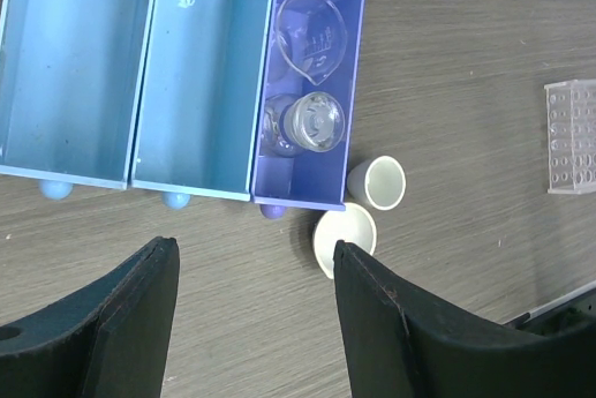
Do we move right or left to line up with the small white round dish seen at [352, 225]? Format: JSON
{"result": "right"}

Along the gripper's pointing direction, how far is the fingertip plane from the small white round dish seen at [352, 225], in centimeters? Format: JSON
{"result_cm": 14.9}

